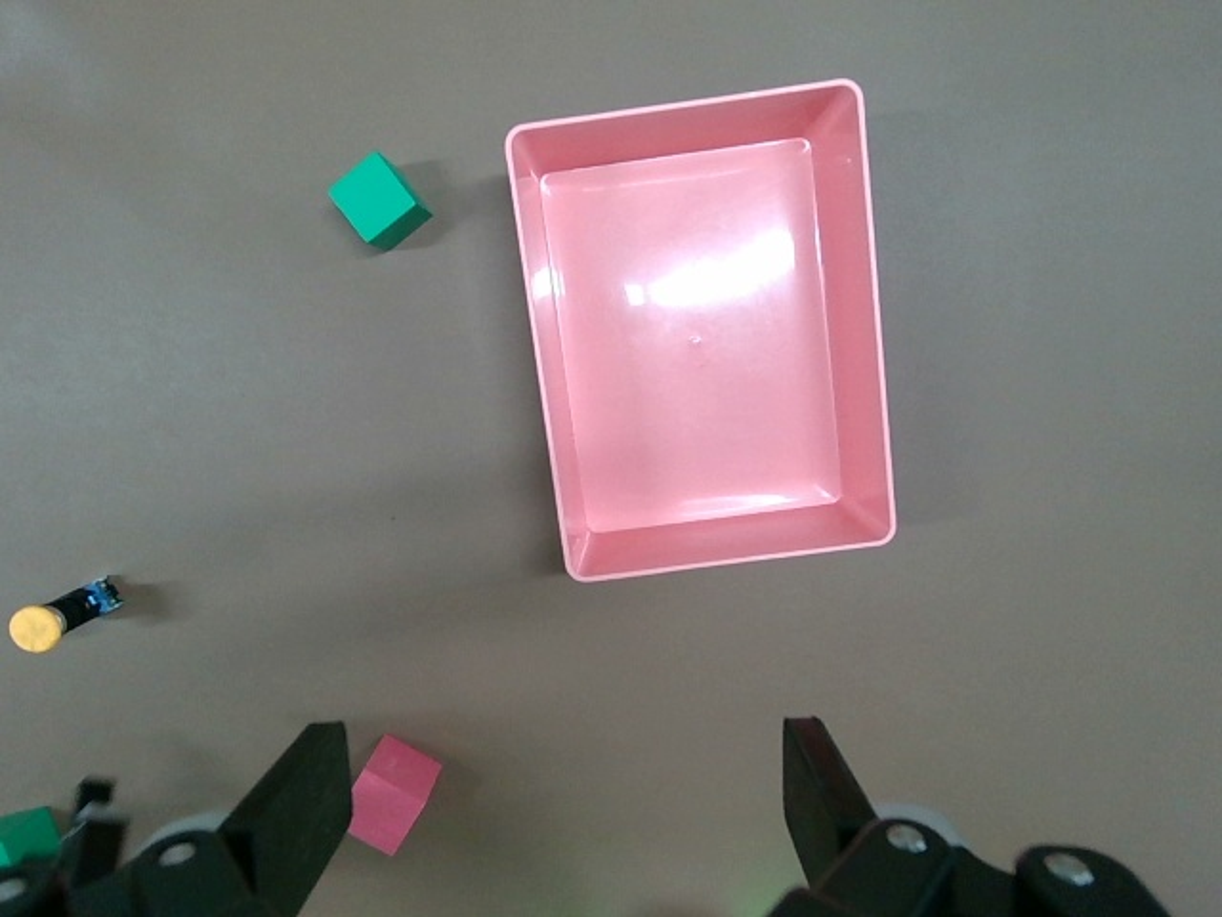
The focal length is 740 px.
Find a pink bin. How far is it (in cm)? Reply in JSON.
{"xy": [697, 234], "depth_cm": 59.8}
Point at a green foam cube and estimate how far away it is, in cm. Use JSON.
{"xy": [371, 195], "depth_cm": 54.9}
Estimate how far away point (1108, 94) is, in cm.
57.5
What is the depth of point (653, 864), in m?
0.69
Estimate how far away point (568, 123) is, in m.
0.50
